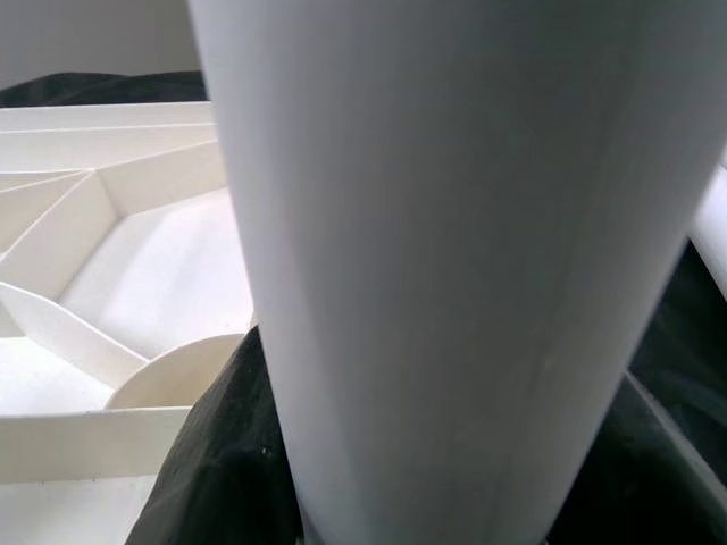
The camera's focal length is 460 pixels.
Give the depth of the point at (190, 288) relative to the camera. Round it. Write numbers in words.

twenty-five centimetres

Give the depth of the point at (74, 189) relative to the camera. Round it. Write numbers in words.

twenty-seven centimetres

Give the depth of the point at (64, 320) relative to the camera. Round it. Write numbers in words.

twenty-one centimetres

Give the depth of the point at (168, 179) relative to the camera. Round it. Write numbers in words.

thirty-one centimetres

Give the depth of the point at (200, 257) relative to the camera. Round it. Write numbers in words.

twenty-eight centimetres

Give the depth of the point at (181, 282) relative to the camera. Round it. Write numbers in words.

twenty-six centimetres

Would you say the point at (34, 345) lies more than 19 centimetres from where the camera is?

yes

